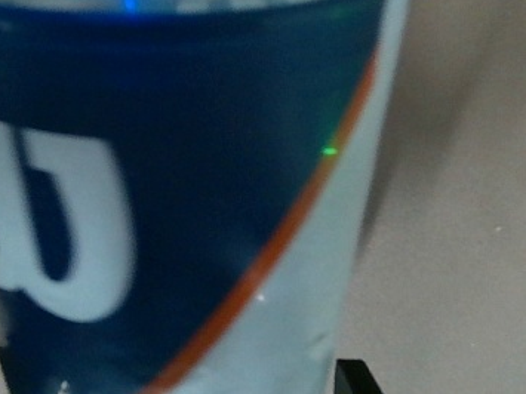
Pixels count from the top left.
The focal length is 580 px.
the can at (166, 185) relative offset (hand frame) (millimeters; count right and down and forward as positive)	[4, -66, -58]
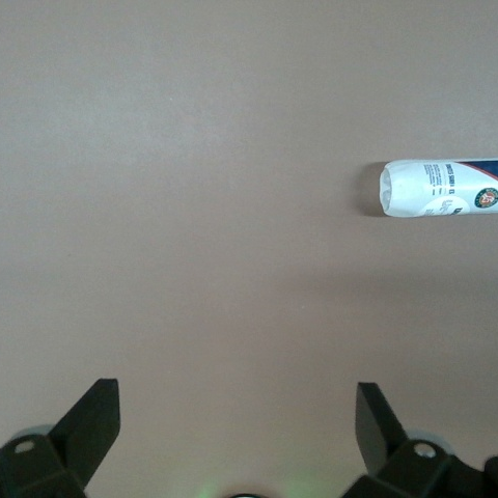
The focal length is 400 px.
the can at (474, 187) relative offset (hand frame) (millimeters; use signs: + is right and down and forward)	[270, -115, 341]
